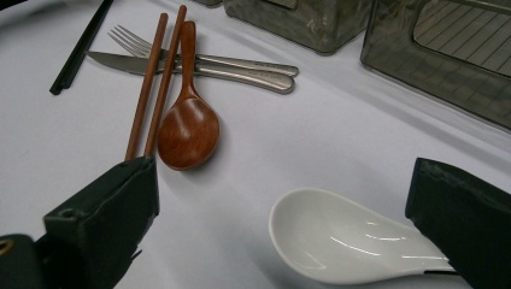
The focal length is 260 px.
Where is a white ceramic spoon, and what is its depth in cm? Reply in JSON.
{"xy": [346, 247], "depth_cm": 12.0}
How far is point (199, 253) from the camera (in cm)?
13.4
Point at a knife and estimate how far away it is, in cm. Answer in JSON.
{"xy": [274, 81], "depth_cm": 20.7}
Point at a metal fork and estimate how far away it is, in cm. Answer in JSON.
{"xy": [137, 46], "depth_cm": 28.2}
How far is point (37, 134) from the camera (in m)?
0.215
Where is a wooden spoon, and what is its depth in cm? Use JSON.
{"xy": [188, 133], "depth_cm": 17.0}
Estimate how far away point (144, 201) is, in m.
0.075
